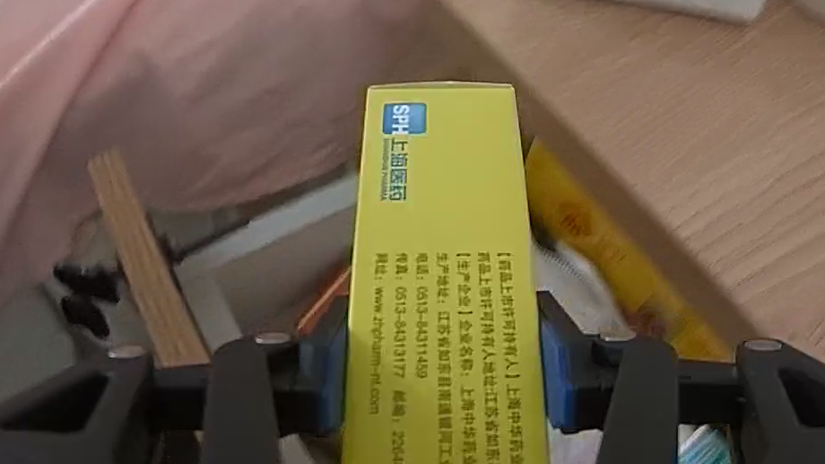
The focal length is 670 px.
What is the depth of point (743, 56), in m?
0.313
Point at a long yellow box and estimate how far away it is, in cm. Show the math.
Location: (445, 362)
Opposite edges: (351, 288), (534, 288)
Size in pixels = 534 - 351 = 183 px
Physical size ~ 3.1 cm
Distance from the camera = focal length * physical size / size in pixels = 670 * 3.1 / 183 = 11.3 cm
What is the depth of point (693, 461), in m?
0.281
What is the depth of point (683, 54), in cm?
30.8
